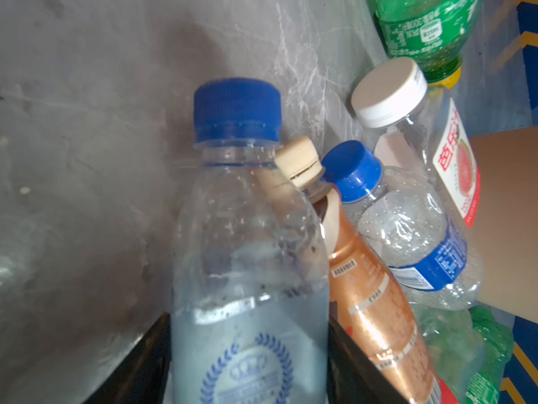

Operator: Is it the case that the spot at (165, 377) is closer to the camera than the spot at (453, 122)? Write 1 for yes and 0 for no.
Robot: 1
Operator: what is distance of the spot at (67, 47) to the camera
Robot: 0.075 m
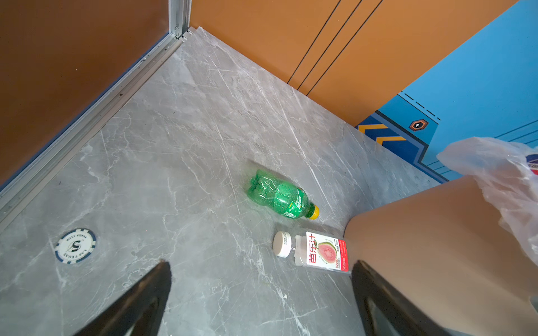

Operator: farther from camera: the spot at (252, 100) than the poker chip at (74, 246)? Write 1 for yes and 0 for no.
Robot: 1
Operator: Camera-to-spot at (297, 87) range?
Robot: 0.597 m
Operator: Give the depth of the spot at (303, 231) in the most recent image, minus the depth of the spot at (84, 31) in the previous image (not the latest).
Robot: 0.320 m
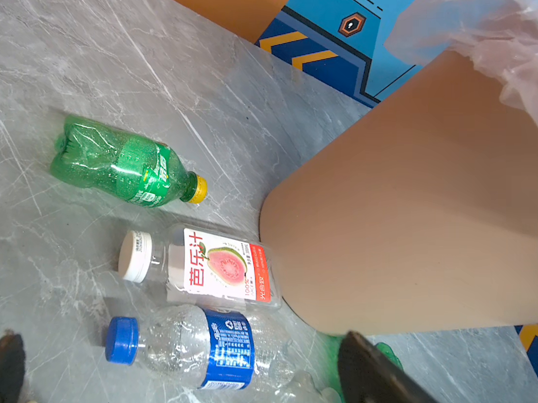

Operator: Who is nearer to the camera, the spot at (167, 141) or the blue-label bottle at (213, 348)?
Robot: the blue-label bottle at (213, 348)
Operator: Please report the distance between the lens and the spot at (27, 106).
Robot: 0.273 m
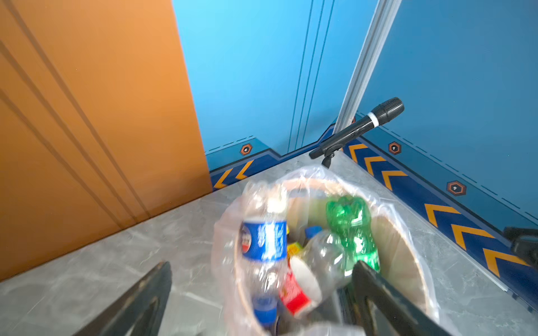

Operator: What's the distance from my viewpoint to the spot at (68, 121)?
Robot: 0.345 m
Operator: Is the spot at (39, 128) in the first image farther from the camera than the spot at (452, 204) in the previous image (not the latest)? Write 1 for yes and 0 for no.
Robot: 0
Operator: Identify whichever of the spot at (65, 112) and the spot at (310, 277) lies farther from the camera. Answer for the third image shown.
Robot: the spot at (310, 277)
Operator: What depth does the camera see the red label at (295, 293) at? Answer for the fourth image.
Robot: 0.222 m
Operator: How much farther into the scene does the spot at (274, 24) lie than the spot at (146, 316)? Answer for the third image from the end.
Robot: 0.411 m
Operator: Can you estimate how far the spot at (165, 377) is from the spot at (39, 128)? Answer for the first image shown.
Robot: 0.091 m
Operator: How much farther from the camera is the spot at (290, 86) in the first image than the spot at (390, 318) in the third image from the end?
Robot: 0.067 m
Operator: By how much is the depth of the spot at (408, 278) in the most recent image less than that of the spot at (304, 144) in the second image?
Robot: 0.274 m
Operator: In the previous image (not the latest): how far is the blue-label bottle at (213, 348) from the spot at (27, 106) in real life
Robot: 0.274 m
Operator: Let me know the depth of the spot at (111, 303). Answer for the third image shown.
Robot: 0.269 m
